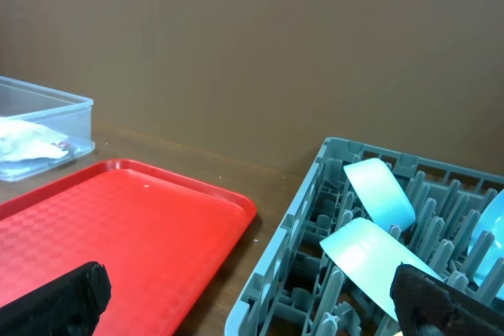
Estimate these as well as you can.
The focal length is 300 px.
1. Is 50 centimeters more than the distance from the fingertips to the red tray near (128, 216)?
Yep.
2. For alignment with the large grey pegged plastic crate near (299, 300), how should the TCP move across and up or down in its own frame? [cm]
5.0 centimeters to the right / 18.1 centimeters down.
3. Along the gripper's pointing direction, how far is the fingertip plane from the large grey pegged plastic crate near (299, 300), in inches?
About 6.1 inches.
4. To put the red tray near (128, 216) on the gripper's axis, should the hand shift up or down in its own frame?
Down.
